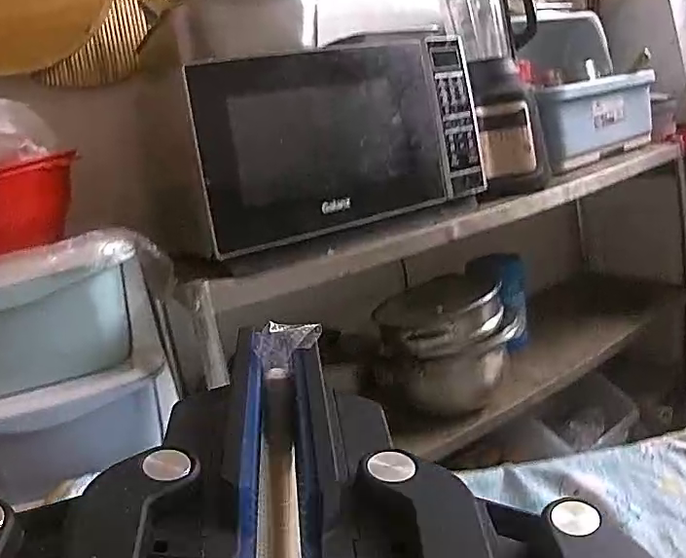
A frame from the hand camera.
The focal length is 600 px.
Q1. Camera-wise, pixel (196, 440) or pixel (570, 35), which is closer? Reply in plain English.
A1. Pixel (196, 440), by the look of it.

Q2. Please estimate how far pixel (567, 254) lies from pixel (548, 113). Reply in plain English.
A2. I'd say 62cm.

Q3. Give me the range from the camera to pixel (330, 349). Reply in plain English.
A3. Maybe 113cm.

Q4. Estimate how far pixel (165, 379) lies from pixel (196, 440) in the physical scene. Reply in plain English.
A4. Roughly 75cm in a straight line.

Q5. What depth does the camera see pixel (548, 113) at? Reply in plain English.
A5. It's 109cm away.

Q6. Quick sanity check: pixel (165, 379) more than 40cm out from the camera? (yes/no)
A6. Yes

